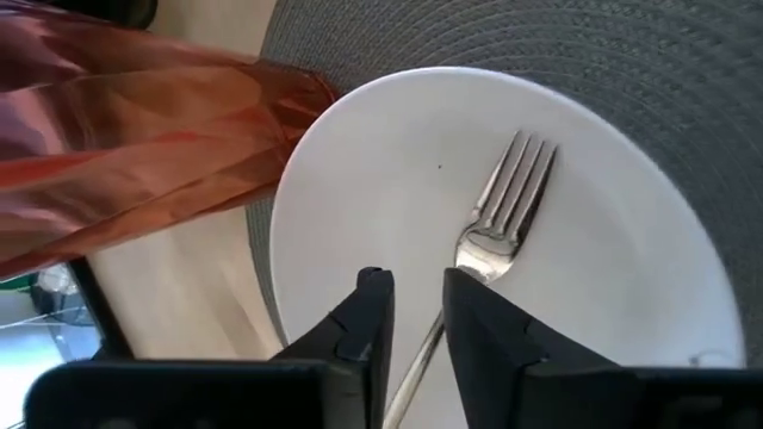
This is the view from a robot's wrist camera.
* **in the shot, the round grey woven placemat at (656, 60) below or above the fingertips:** above
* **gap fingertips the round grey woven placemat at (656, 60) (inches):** 4.4
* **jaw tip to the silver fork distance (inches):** 2.6
